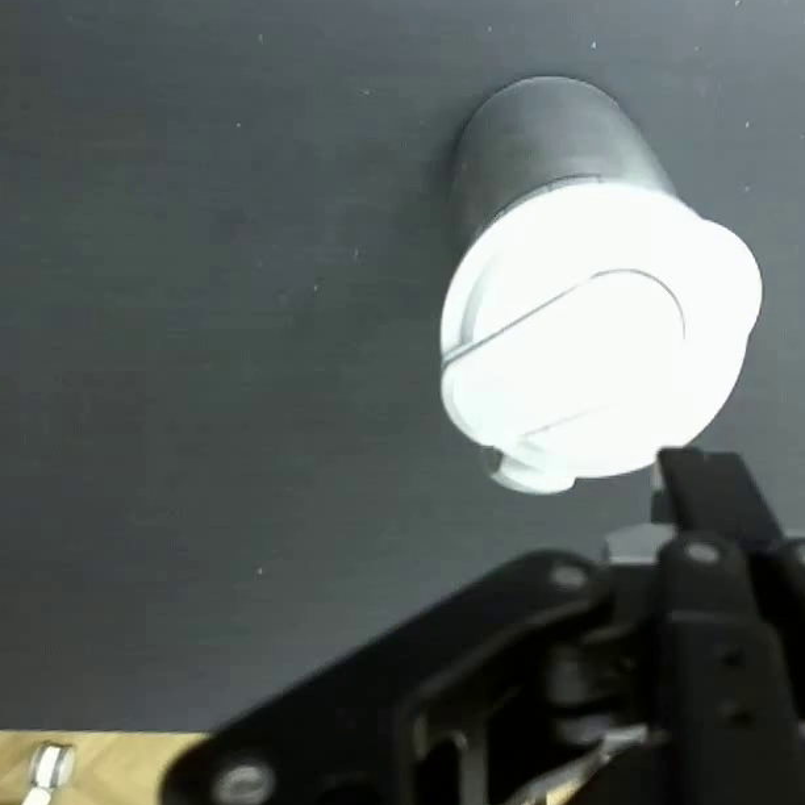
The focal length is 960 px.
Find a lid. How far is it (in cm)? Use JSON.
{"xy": [589, 349], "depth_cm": 26.6}
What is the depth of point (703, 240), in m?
0.259
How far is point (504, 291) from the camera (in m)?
0.262
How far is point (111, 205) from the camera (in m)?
0.489
